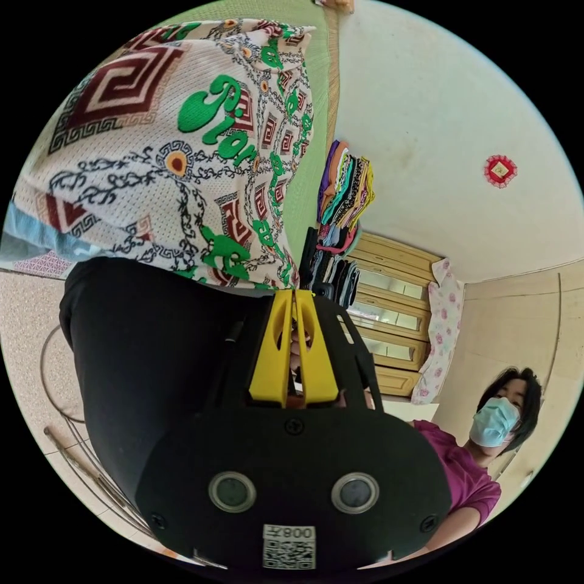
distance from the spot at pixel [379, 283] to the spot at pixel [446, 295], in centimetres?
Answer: 125.9 cm.
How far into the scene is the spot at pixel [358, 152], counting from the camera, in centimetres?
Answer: 116.5 cm.
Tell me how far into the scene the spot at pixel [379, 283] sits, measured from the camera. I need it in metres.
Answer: 2.447 m.
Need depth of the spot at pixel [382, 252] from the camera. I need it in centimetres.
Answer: 241.1 cm.
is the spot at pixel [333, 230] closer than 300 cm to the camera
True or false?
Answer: True.
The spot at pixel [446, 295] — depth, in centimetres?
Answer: 218.5 cm.
